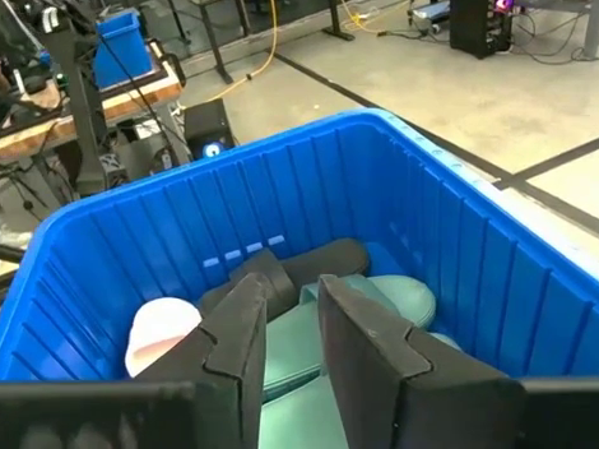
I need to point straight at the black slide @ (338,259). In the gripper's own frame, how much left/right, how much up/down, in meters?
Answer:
It's 0.084m right and 0.171m down in the gripper's frame.
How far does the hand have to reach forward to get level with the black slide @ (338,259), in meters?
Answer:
0.369m from the fingertips.
